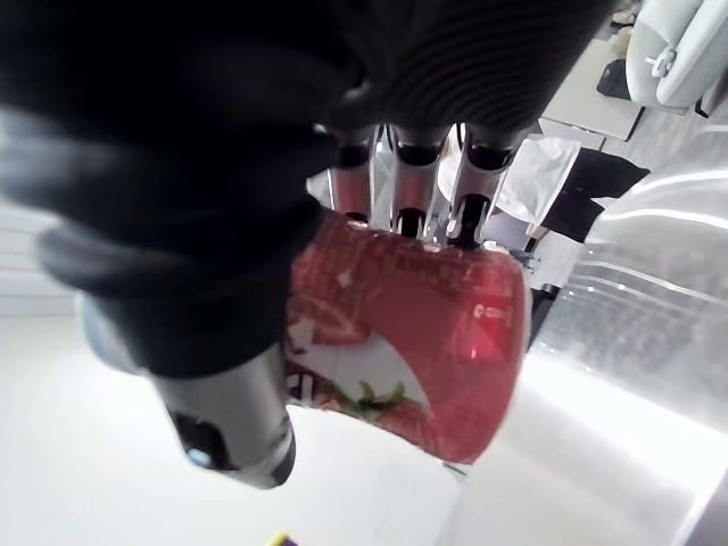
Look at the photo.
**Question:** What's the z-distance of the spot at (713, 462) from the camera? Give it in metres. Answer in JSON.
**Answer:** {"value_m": 0.23}

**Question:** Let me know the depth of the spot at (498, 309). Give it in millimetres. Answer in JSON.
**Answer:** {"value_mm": 96}

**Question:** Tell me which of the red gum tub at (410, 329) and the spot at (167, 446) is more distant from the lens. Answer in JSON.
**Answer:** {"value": "spot at (167, 446)"}

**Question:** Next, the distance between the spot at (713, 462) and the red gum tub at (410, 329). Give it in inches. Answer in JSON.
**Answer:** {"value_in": 12}

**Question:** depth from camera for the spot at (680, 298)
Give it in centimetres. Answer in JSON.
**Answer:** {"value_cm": 32}

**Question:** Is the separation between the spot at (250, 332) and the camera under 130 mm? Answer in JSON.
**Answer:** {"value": true}

